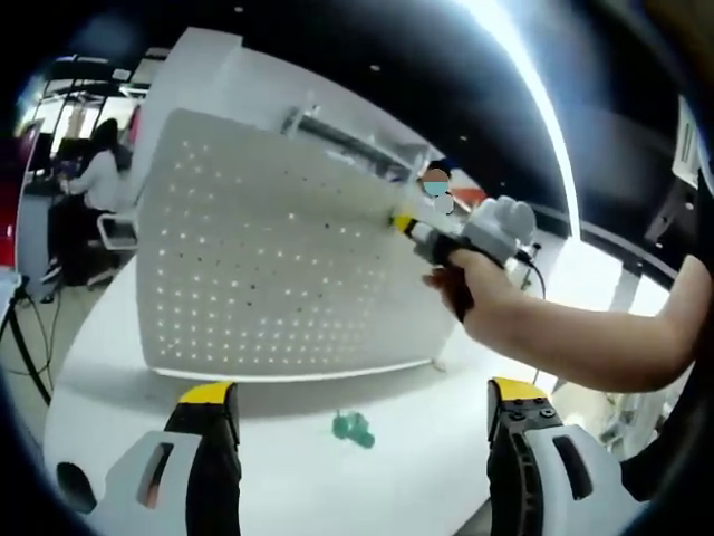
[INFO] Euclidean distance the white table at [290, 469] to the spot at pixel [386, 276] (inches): 13.4
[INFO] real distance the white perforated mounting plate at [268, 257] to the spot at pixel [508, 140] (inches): 139.9
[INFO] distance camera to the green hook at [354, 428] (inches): 13.0
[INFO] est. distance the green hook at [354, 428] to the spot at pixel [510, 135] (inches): 139.0
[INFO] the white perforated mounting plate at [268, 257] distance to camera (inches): 11.4
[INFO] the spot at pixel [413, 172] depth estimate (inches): 104.0
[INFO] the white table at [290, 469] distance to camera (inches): 8.7
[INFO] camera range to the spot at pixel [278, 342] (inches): 13.7
